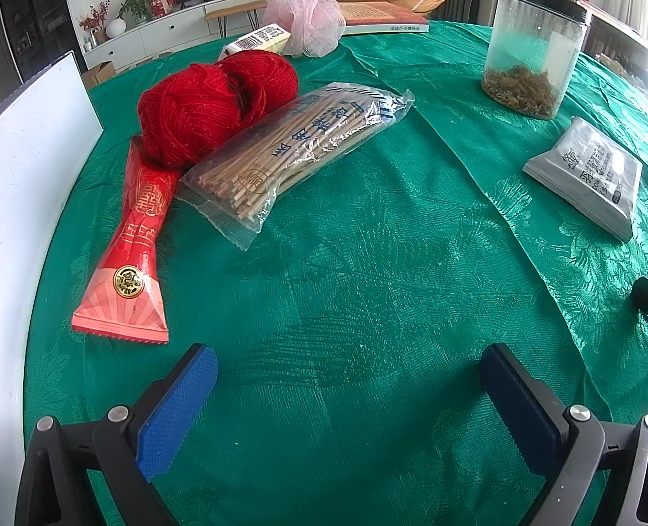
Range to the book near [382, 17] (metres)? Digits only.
0.328
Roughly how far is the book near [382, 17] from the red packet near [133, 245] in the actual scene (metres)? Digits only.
0.428
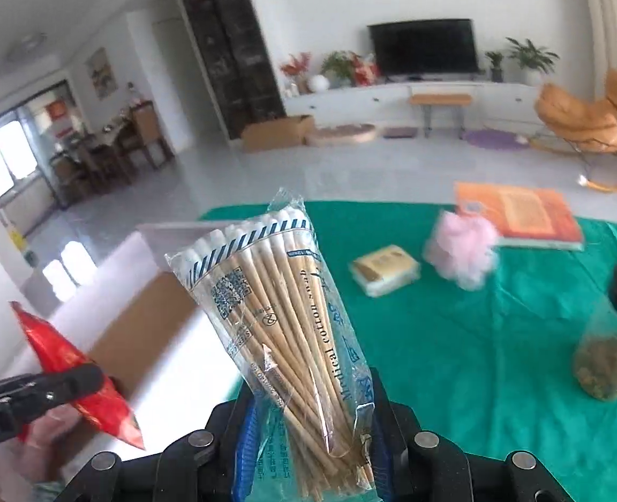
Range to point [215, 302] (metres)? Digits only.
0.123
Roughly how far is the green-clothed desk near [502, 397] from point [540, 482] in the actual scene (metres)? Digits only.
0.248
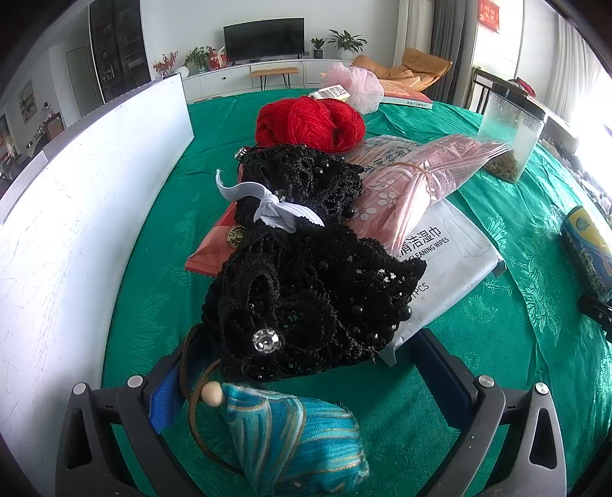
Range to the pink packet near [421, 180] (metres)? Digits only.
0.119
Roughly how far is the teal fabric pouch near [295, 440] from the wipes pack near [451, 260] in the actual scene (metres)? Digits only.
0.119
